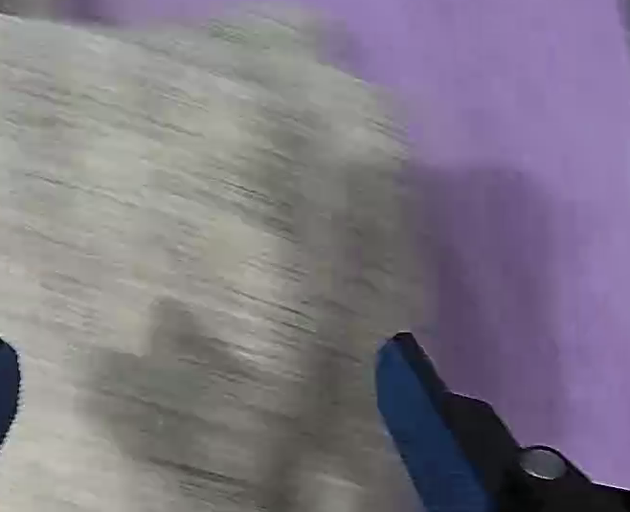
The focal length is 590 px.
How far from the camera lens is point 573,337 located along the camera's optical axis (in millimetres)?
285

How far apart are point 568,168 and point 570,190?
0.49 inches

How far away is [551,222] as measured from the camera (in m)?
0.298

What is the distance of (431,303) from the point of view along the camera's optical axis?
29.6 centimetres

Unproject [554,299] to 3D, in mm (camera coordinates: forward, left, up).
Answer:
(290, -126, -24)

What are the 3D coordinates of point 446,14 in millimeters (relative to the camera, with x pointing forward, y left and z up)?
(322, -82, 138)

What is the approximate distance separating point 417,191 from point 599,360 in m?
0.133

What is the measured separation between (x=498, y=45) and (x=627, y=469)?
0.244 meters

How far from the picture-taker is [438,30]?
0.321m

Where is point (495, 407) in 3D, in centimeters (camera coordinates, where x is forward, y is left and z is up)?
(28.4, -9.4, -7.7)

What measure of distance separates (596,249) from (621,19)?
0.156m

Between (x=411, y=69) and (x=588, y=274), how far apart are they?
0.148m

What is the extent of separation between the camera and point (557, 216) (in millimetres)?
298

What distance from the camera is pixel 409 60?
318 mm

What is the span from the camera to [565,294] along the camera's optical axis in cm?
29.0

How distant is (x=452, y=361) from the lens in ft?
0.950

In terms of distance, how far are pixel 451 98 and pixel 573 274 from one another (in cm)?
11.6

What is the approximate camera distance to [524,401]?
0.283 metres
